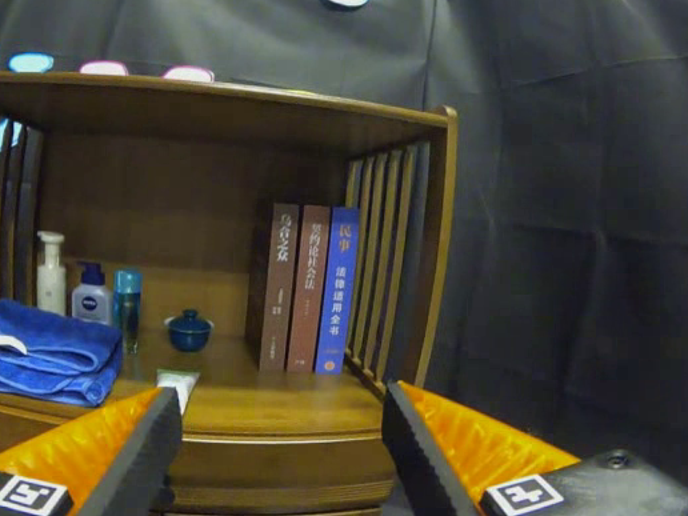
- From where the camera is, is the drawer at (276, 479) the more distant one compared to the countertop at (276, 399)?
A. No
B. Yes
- A
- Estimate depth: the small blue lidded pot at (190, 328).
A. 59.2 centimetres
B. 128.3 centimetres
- A
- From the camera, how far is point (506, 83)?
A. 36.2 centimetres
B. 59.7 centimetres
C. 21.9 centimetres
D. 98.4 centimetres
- D
